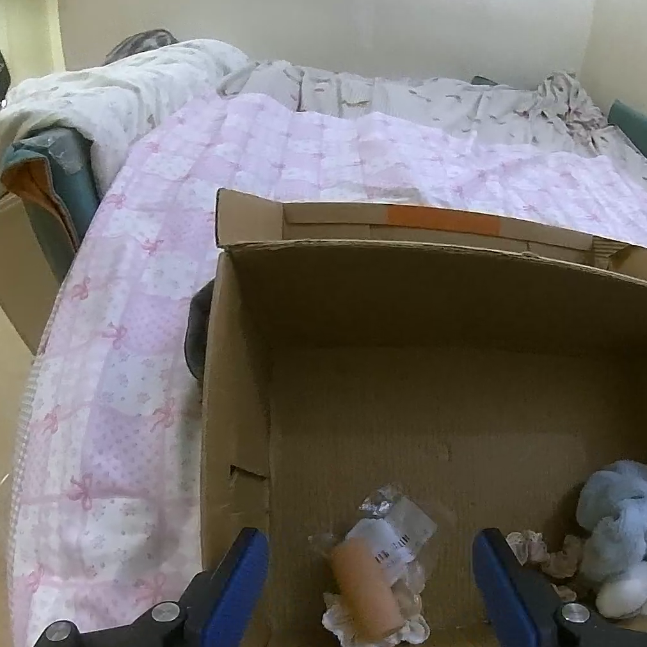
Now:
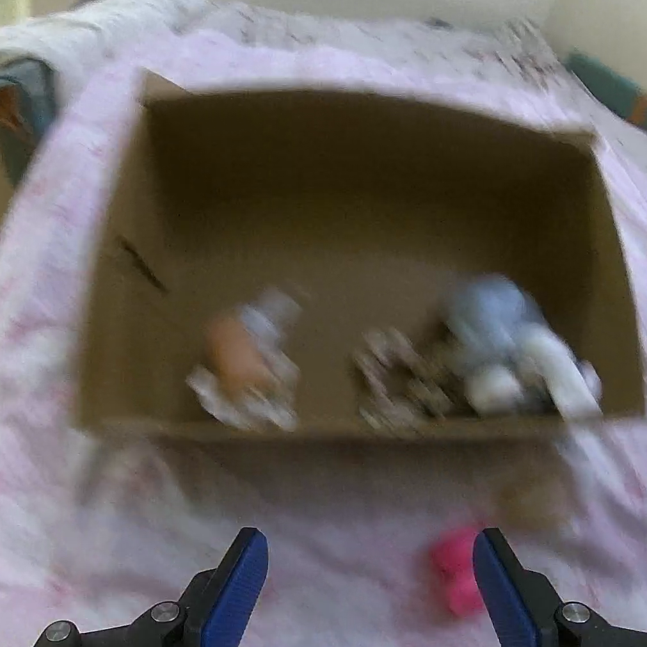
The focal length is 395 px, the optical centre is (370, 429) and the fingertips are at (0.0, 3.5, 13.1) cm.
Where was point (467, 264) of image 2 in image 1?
[585, 428]
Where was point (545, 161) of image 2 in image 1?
out of view
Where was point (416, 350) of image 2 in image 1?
[548, 546]
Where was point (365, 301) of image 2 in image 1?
[495, 493]
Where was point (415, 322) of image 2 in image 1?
[544, 512]
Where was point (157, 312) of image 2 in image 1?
[263, 512]
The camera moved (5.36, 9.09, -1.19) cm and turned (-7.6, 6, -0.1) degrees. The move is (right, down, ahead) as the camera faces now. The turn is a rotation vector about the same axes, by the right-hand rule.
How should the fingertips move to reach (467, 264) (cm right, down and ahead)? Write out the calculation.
In image 1: (585, 428)
Lens distortion: too large to triangulate
Estimated depth ≈ 26.5 cm
Right of the camera ≈ 7.1 cm
Down from the camera ≈ -12.1 cm
From the fingertips = (right, down, depth) - fingertips = (7.1, -12.1, 26.5) - (0.0, 3.5, 13.1) = (7.1, -15.6, 13.4) cm
Is that point where the fingertips would close? no
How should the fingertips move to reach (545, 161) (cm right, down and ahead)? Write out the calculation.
In image 1: out of view, so can't triangulate
Estimated depth ≈ 19.8 cm
Right of the camera ≈ 11.6 cm
Down from the camera ≈ -17.8 cm
From the fingertips = (right, down, depth) - fingertips = (11.6, -17.8, 19.8) - (0.0, 3.5, 13.1) = (11.6, -21.3, 6.7) cm
Is that point where the fingertips would close? no
